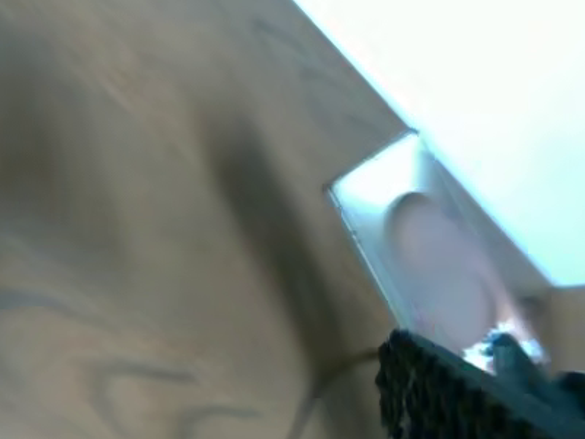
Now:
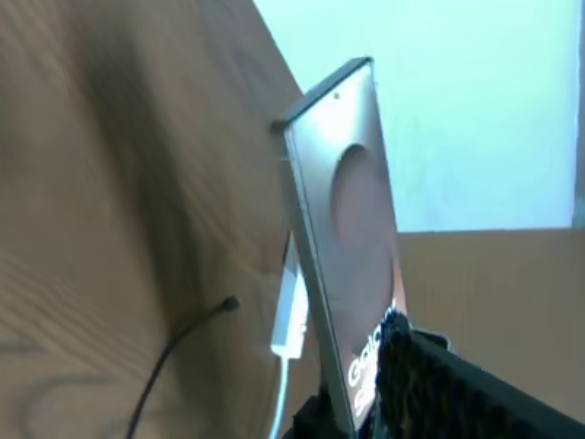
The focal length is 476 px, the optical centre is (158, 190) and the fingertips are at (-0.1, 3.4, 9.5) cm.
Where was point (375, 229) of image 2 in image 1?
[455, 257]
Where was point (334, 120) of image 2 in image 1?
[383, 177]
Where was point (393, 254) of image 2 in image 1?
[489, 281]
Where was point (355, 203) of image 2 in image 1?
[421, 235]
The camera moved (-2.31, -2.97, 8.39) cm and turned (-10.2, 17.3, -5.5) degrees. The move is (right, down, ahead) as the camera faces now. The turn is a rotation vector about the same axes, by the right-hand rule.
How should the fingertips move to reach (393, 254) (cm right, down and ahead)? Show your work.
Match in image 1: (489, 281)
Lens distortion: small
Corrected for the turn = (489, 281) rotated by (10.2, -17.3, 5.5) degrees = (299, 208)
Parallax in x = 299 − 393 = -94 px
Pixels from centre = 299 − 158 = 141 px
Depth = (focal length × move right − pixels from centre × move ahead) / parallax = (476 × (-2.31) − 141 × 8.39) / (-94) = (-1099.56 − 1182.99) / (-94) = -2282.55 / (-94) = 24.3 cm
Right of the camera = (x − centre x) × depth / focal length = (393 − 158) × 24.3 / 476 = 12.0 cm
Down from the camera = (y − centre y) × depth / focal length = (254 − 190) × 24.3 / 476 = 3.3 cm
Offset = (right, down, depth) − fingertips = (12.0, 3.3, 24.3) − (-0.1, 3.4, 9.5) = (12.1, -0.1, 14.8) cm
Is that point where the fingertips would close? no
